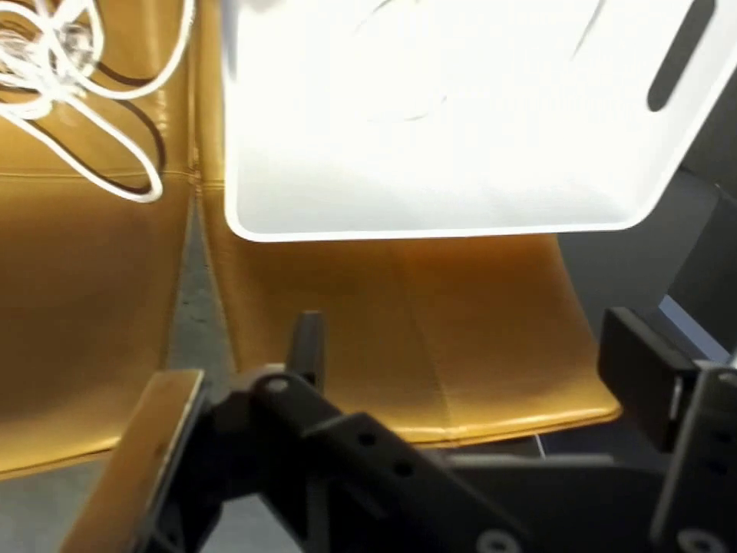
Q: From where the camera stands, is the tan chair backrest at column 413, row 330 or pixel column 447, row 488 closer? Use a full sentence.
A: For the tan chair backrest at column 413, row 330 versus pixel column 447, row 488, closer to the camera is pixel column 447, row 488.
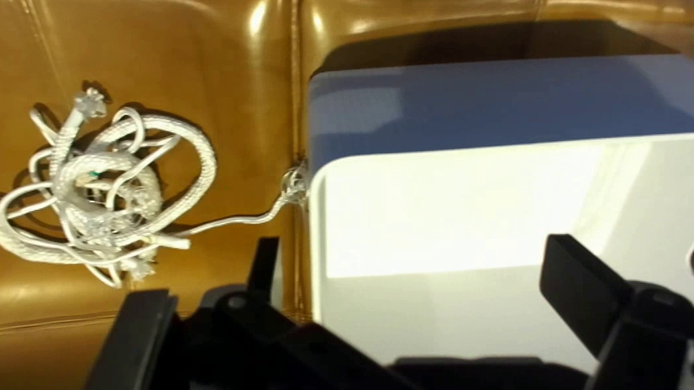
Q: From where the camera stands, is the bin at column 499, row 103 or pixel column 269, row 226 closer? Use a full sentence.
A: For the bin at column 499, row 103 versus pixel column 269, row 226, closer to the camera is the bin at column 499, row 103.
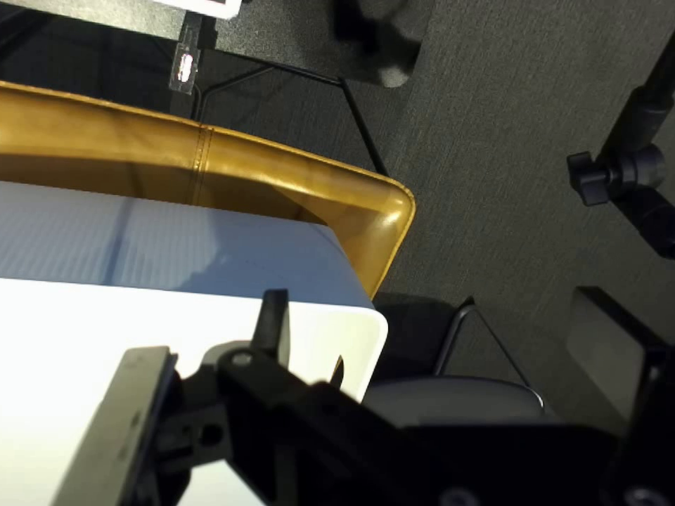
Q: From where the camera stands, is pixel column 470, row 173 or the bin at column 121, row 239 closer? Use a full sentence.
A: For pixel column 470, row 173 versus the bin at column 121, row 239, closer to the camera is the bin at column 121, row 239.
